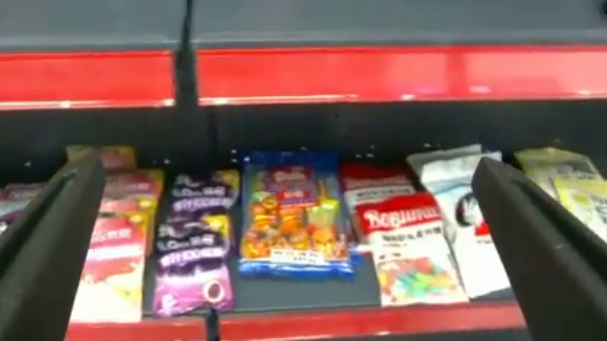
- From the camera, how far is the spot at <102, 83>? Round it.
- approximately 0.34 m
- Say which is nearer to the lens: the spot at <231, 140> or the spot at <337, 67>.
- the spot at <337, 67>
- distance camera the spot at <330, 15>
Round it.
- approximately 0.39 m
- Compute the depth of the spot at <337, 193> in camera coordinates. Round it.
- approximately 0.76 m
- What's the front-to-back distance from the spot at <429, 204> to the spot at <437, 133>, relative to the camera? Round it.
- approximately 0.12 m
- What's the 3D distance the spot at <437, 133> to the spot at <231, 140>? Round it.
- approximately 0.36 m
